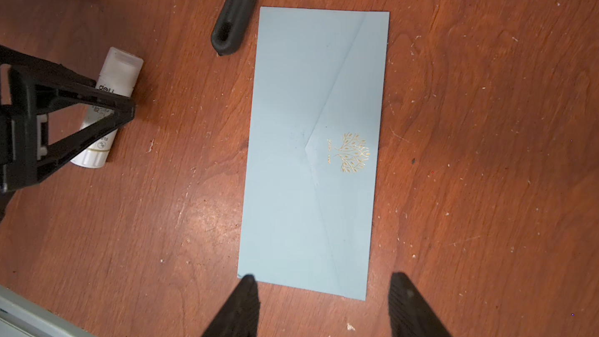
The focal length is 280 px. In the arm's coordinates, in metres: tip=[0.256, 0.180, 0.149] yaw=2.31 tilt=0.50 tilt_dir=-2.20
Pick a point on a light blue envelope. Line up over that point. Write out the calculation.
Light blue envelope: pixel (319, 74)
Spot straight below the gripper: (339, 199)
Gap right in the image: about -0.017 m
Gap up in the image: about 0.098 m
Image right, in the arm's axes = (cos(yaw), sin(yaw)) = (cos(2.31), sin(2.31)) = (-0.674, 0.739)
Image up, in the arm's axes = (-sin(yaw), cos(yaw)) = (-0.739, -0.674)
Move = gap right * image right + gap up * image up = -0.017 * (-0.674, 0.739) + 0.098 * (-0.739, -0.674) = (-0.061, -0.079) m
Goal = tip + move = (0.256, 0.180) + (-0.061, -0.079) = (0.195, 0.101) m
Length of the move = sqrt((-0.061)^2 + (-0.079)^2) = 0.100 m
Lined up already (within 0.02 m)? 0.100 >= 0.02, so no
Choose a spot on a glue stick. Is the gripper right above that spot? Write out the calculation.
Glue stick: pixel (119, 75)
Spot straight below the gripper: (339, 199)
Gap right in the image: about -0.189 m
Gap up in the image: about 0.098 m
Image right, in the arm's axes = (cos(yaw), sin(yaw)) = (cos(2.31), sin(2.31)) = (-0.674, 0.739)
Image up, in the arm's axes = (-sin(yaw), cos(yaw)) = (-0.739, -0.674)
Move = gap right * image right + gap up * image up = -0.189 * (-0.674, 0.739) + 0.098 * (-0.739, -0.674) = (0.055, -0.206) m
Goal = tip + move = (0.256, 0.180) + (0.055, -0.206) = (0.311, -0.026) m
Length of the move = sqrt(0.055^2 + (-0.206)^2) = 0.213 m
Lined up (within 0.02 m)? 0.213 >= 0.02, so no
